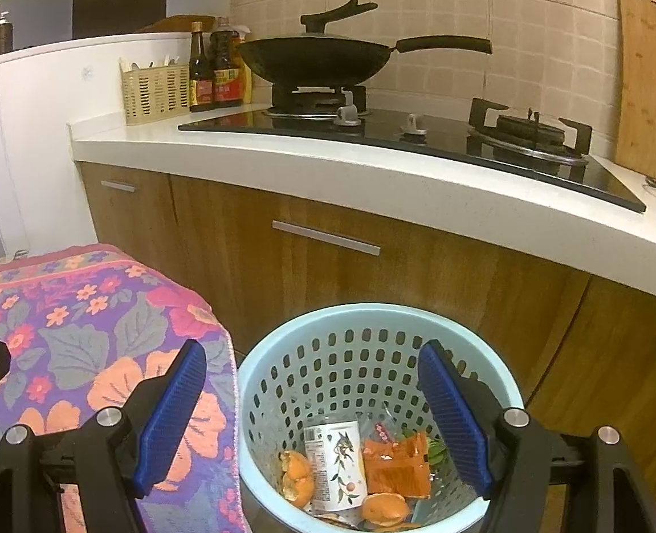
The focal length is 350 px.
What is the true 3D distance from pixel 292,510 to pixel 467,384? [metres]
Approx. 0.189m

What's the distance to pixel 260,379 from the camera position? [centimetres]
Approx. 32.8cm

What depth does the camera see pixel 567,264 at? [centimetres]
Approx. 27.0cm

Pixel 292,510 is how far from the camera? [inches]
Approx. 7.9in

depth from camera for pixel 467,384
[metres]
Approx. 0.086m

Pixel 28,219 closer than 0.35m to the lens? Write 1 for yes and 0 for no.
0

